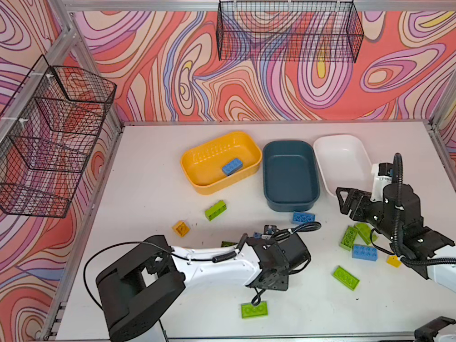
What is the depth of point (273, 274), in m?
0.627
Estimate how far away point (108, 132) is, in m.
1.239
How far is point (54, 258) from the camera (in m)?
0.887
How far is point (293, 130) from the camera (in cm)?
125.5
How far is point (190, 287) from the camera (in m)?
0.503
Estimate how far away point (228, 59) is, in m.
1.102
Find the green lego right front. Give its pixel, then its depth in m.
(349, 280), 0.863 m
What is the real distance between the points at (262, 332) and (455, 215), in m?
0.666
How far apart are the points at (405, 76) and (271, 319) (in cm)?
89.2
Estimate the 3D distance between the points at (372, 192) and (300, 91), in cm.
55.4
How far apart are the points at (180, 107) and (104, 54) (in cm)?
30.5
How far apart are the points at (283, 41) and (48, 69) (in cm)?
65.3
